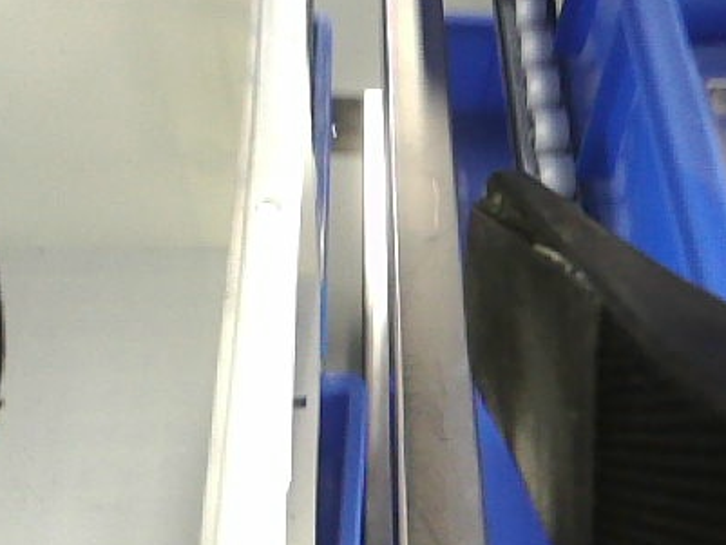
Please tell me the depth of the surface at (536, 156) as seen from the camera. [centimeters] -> approximately 51.6 centimeters
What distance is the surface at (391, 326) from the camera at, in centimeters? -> approximately 41.7 centimeters
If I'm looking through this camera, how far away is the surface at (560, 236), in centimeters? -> approximately 10.1 centimeters
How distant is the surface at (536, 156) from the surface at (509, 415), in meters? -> approximately 0.413 meters
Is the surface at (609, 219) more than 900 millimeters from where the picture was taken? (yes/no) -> no
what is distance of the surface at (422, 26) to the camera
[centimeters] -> approximately 52.5 centimeters
